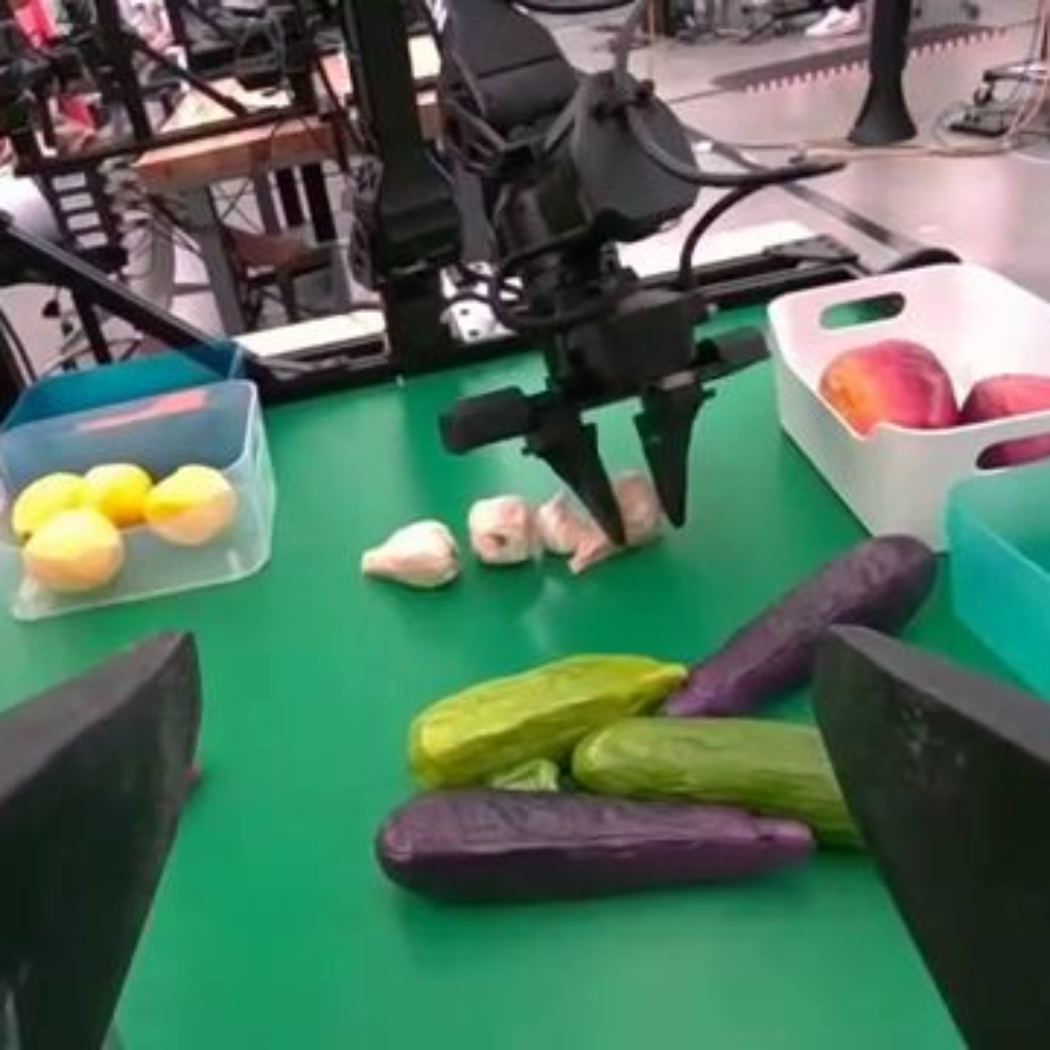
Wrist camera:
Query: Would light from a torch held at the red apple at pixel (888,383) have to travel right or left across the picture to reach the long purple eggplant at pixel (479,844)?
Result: Left.
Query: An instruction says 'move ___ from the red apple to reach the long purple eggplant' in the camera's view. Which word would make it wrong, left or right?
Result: Right.
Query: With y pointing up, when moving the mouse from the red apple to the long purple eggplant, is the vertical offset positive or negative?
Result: Negative.
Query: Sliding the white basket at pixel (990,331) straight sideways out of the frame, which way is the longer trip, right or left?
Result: Left.
